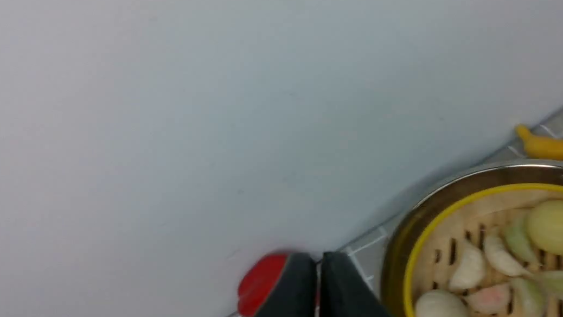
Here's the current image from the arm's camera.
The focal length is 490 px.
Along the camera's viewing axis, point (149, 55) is 34.1 centimeters out.
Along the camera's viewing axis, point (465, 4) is 41.5 centimeters out.
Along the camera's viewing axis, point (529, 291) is 42.2 centimeters out.
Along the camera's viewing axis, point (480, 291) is 44.0 centimeters out.
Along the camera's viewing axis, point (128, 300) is 51.3 centimeters out.
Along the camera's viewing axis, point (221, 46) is 35.8 centimeters out.
